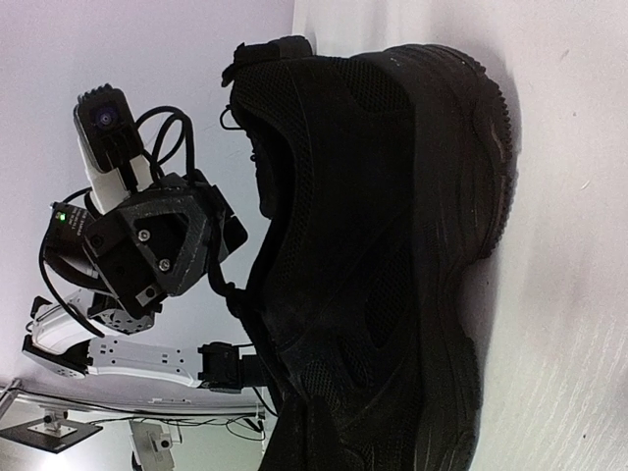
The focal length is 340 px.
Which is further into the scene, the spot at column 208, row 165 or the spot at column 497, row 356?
Farther: the spot at column 208, row 165
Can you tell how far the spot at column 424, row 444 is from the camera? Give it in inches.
Around 5.0 inches.
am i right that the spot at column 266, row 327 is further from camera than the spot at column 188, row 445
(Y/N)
N
